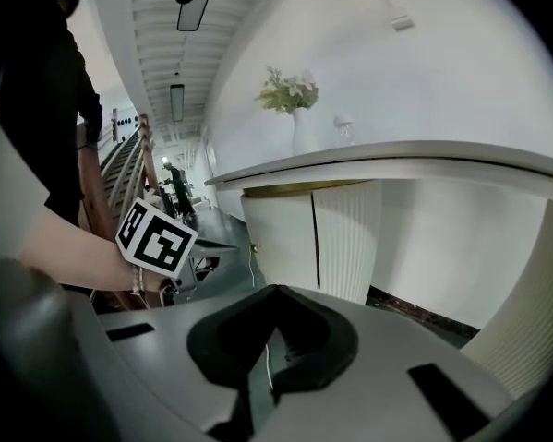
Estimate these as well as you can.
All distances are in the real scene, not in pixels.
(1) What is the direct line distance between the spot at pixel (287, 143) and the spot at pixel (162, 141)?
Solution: 171.2 in
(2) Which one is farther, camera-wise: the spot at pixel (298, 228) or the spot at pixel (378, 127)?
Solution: The spot at pixel (378, 127)
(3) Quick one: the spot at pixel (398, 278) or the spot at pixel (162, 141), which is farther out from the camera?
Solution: The spot at pixel (162, 141)
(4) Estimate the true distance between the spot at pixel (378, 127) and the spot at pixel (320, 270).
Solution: 23.7 in
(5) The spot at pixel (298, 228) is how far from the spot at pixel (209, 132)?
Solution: 131.5 in
